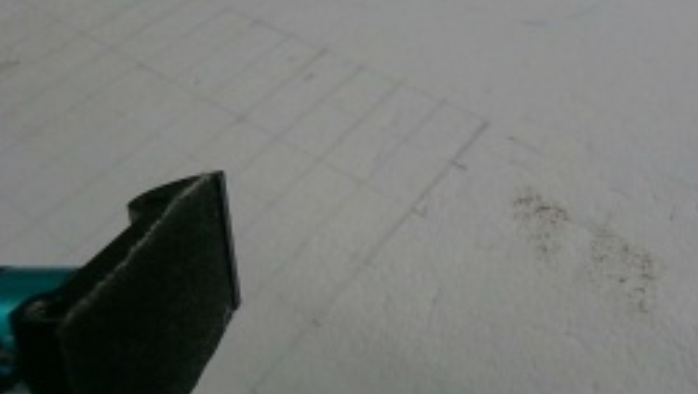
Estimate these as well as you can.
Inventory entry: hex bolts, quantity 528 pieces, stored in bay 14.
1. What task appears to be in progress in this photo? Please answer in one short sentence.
No specific task is evident, as the gripper is simply positioned over a surface with no object visibly being handled.
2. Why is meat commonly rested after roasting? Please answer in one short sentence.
Resting helps the meat retain its juices when it is carved.
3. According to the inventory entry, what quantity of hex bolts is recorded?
528 pieces
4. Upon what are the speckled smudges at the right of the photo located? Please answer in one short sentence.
The speckled smudges are on the pale surface, beside the drawn grid lines.
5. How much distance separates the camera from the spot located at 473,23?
roughly 9.9 in
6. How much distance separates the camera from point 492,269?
roughly 6.9 in
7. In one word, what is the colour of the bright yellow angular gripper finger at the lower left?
Black
